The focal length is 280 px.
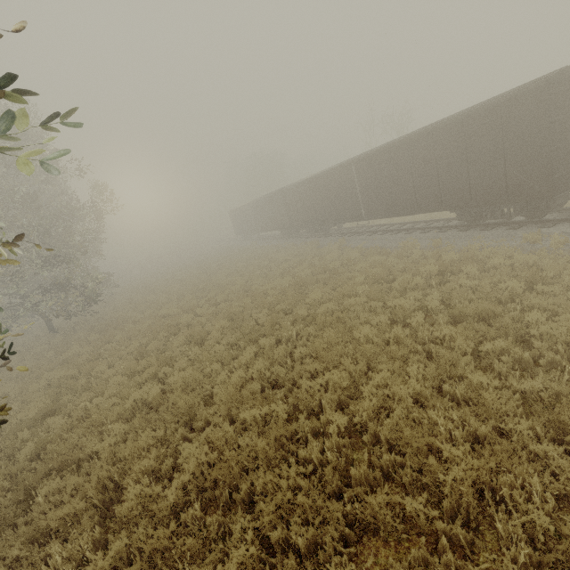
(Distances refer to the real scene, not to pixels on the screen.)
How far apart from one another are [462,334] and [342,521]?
4.47 meters

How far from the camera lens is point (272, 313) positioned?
11.1 m

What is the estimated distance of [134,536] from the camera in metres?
4.30

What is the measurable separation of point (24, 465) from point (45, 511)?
238 cm

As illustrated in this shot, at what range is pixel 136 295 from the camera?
25.0m

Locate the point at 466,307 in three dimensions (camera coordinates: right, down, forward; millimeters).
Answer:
(4924, 617, 7742)

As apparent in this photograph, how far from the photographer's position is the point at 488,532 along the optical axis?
135 inches

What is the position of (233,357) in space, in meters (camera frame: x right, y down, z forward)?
(-1.68, 2.39, 9.37)

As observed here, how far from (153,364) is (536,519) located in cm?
980

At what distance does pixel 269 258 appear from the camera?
23.4 m

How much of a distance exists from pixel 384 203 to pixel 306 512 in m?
15.3

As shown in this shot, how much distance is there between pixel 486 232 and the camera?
1209cm

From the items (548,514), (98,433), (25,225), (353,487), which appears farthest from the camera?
(25,225)

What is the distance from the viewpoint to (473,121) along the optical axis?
10805mm

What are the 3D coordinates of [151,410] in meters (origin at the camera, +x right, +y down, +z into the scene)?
(-3.61, 3.39, 7.73)

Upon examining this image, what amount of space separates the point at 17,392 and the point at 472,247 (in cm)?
1946

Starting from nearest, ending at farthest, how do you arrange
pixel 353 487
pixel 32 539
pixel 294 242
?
1. pixel 353 487
2. pixel 32 539
3. pixel 294 242

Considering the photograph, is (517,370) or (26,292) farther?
(26,292)

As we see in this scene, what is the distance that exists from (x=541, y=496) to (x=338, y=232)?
20.0 meters

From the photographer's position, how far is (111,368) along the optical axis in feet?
38.6

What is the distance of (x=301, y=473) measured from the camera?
191 inches

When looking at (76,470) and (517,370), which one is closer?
(517,370)
